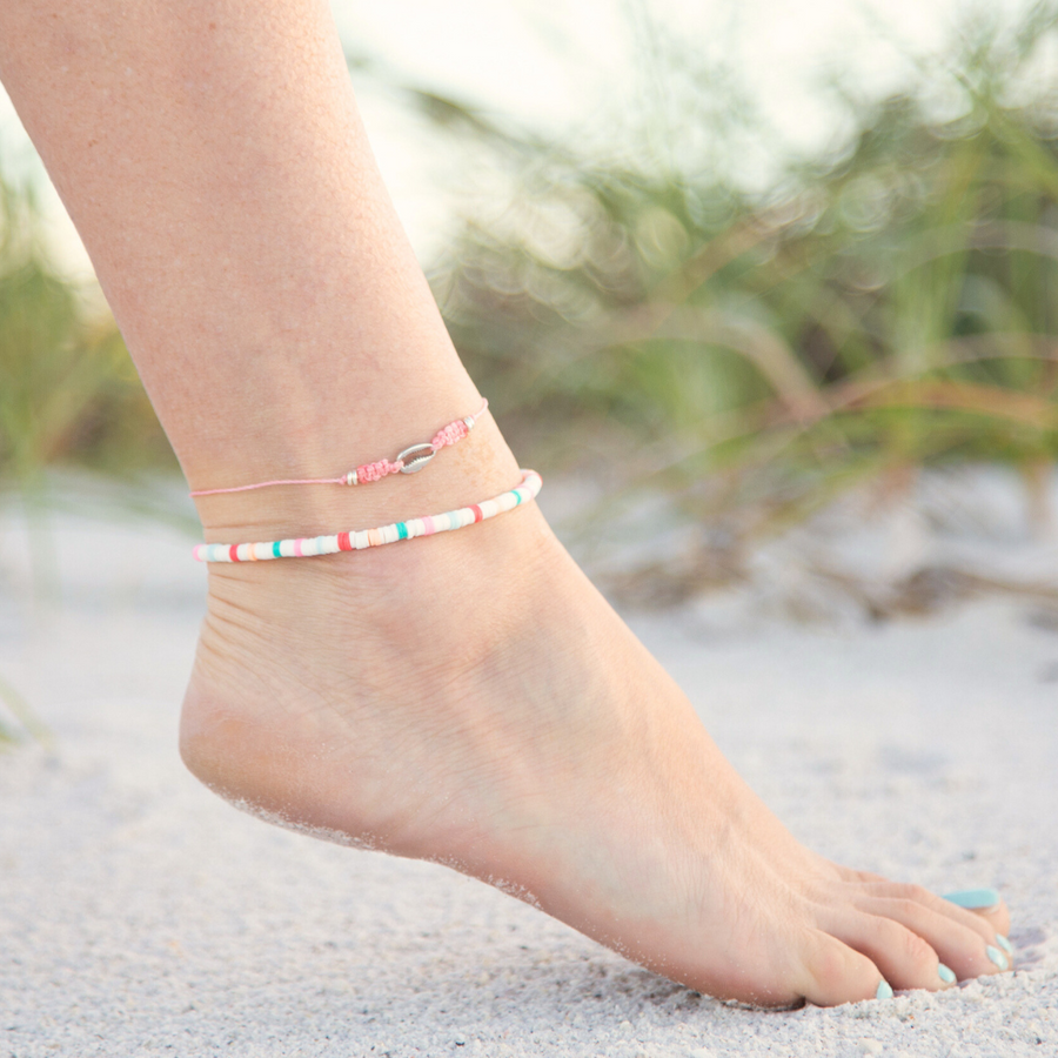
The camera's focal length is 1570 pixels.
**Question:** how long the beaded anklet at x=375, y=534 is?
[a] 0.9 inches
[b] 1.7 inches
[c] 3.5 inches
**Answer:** c

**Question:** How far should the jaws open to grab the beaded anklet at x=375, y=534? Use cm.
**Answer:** 0.4 centimeters

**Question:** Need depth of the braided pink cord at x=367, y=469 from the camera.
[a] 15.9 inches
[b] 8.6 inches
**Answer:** a

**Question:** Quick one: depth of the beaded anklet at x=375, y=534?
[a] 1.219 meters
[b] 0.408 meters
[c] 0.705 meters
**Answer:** b

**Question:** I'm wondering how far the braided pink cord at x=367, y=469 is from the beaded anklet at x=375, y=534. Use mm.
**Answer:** 17 millimeters

